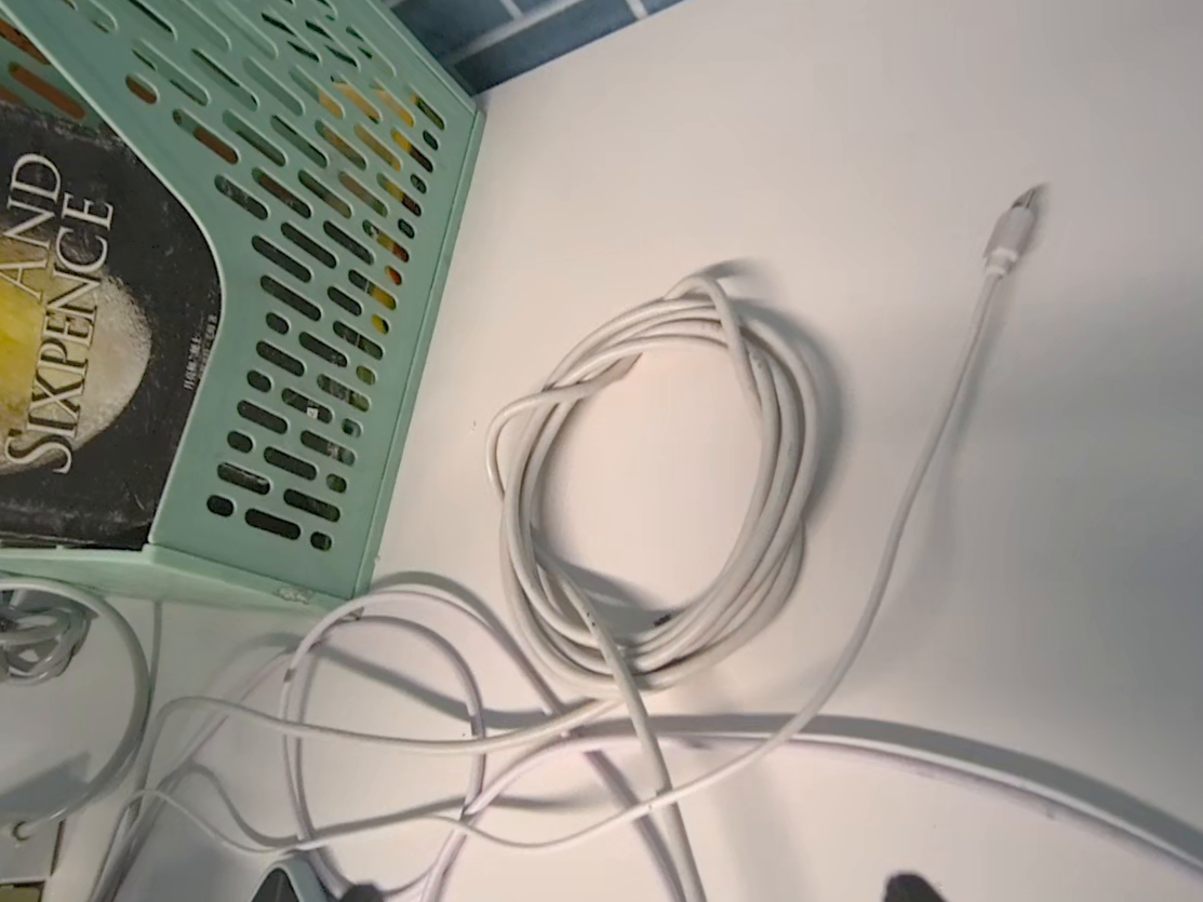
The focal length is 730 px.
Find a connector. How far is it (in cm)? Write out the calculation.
Position in the image: (1019, 223)
Edges: (995, 275), (1032, 187)
Size in pixels = sqrt((1032 - 995)**2 + (275 - 187)**2) = 95 px
Actual size ~ 2.9 cm
Depth = focal length * actual size / size in pixels = 730 * 2.9 / 95 = 22.3 cm
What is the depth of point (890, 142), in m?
0.25
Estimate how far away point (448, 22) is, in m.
0.40
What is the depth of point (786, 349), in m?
0.24
